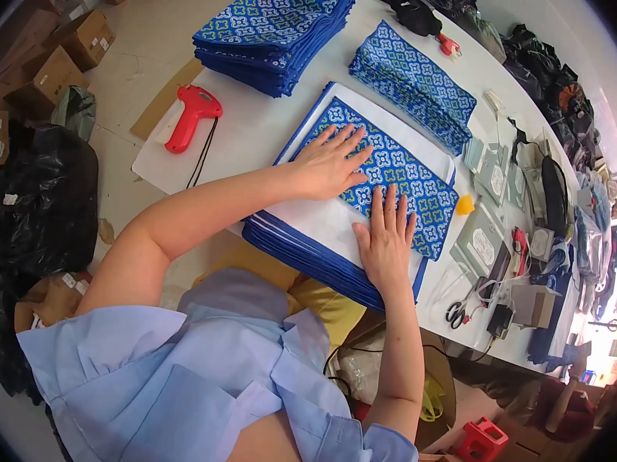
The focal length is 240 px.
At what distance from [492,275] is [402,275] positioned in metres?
0.340

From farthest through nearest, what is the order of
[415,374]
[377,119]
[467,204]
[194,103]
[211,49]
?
[467,204] > [377,119] > [194,103] > [415,374] > [211,49]

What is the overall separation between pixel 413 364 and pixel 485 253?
1.079 ft

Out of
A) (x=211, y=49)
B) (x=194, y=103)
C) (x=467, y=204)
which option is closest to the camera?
(x=211, y=49)

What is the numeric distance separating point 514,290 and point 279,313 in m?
0.653

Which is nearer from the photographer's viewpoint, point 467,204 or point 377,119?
point 377,119

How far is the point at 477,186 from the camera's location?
1.480ft

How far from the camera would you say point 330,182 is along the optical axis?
0.307 meters

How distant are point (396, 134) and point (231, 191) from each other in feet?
1.011

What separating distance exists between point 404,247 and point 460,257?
199mm

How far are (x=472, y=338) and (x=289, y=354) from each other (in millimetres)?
478

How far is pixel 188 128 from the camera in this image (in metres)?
0.322

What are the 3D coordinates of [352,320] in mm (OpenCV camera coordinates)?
(109, 219, 549)

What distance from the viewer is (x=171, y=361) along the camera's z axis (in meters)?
0.144

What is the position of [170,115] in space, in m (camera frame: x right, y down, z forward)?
(-0.234, -0.199, 0.321)

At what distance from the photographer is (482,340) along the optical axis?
1.432 ft

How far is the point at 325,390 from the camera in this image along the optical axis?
0.237 metres

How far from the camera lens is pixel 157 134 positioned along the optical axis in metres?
0.314

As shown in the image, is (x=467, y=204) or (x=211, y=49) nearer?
(x=211, y=49)

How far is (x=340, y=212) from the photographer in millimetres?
348

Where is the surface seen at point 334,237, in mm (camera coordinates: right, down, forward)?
(38, 10, 347)

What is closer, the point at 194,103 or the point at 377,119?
the point at 194,103

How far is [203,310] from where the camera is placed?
0.375 metres
